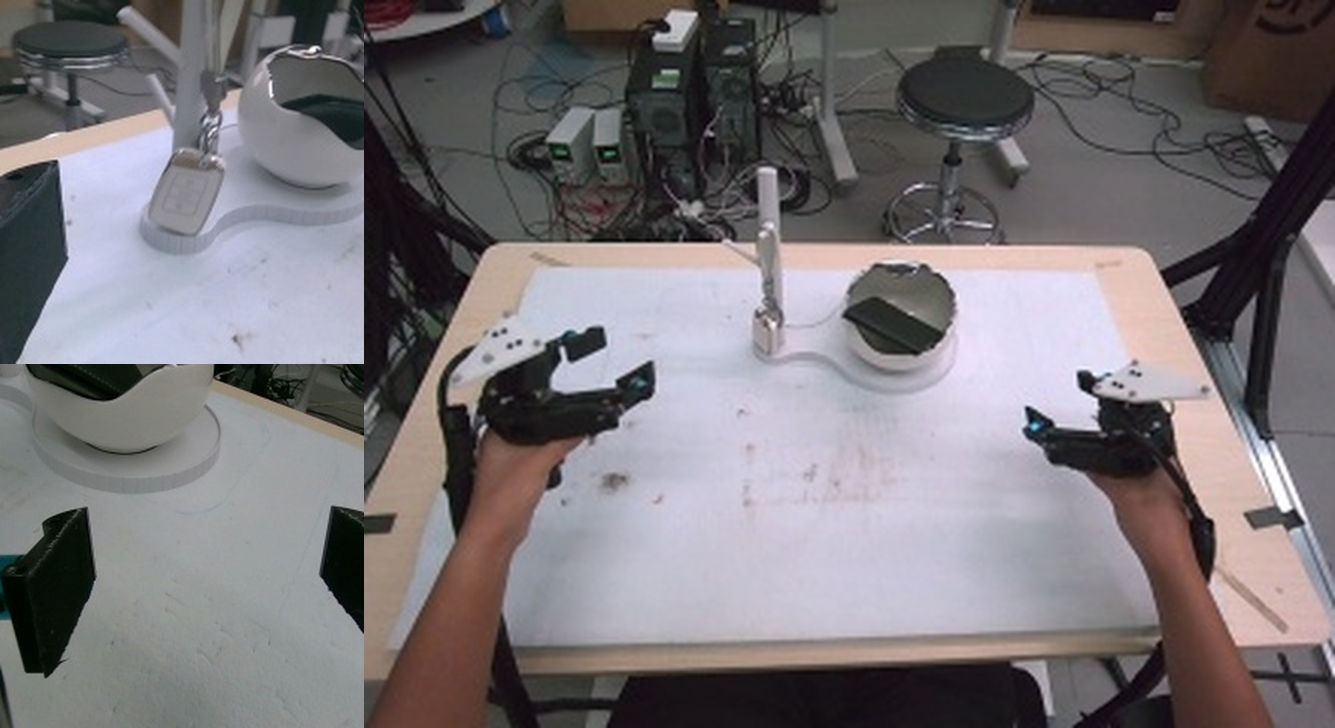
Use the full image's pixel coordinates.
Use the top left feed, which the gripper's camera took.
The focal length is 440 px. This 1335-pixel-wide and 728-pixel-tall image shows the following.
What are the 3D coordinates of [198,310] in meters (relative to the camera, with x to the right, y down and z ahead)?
(0.011, 0.082, 0.276)

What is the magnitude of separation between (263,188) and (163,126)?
6.83 inches

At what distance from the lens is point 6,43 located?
188.0 centimetres

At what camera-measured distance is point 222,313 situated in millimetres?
276

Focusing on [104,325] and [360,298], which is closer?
[104,325]

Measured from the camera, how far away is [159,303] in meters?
0.279

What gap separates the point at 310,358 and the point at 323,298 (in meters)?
0.052

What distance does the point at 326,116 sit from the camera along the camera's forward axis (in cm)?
31.9

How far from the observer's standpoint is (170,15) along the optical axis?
8.768 ft

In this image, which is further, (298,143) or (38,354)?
(298,143)

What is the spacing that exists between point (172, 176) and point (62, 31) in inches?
42.02

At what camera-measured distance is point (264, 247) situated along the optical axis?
0.334 metres

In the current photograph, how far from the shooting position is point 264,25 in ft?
7.647

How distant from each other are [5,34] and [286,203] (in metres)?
1.842

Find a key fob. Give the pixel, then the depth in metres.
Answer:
(188, 198), 0.309 metres

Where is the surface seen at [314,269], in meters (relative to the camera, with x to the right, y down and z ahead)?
(0.097, 0.064, 0.318)

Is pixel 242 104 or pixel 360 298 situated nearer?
pixel 360 298

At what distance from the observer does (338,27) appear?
2688mm
